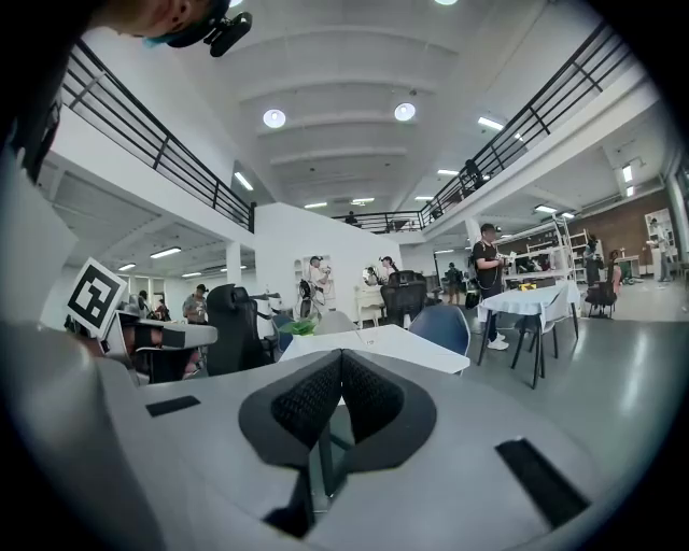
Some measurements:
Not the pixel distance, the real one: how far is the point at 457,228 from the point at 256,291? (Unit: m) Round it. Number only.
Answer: 5.7
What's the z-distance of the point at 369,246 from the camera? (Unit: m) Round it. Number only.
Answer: 3.9
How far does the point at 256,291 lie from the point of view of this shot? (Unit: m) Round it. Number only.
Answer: 3.9
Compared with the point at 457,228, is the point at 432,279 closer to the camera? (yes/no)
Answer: No.
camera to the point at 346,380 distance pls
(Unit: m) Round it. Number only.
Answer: 0.1
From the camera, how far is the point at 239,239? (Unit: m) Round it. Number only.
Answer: 3.2
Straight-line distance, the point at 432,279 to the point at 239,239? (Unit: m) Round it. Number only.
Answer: 5.6
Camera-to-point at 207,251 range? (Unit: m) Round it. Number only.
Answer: 3.5
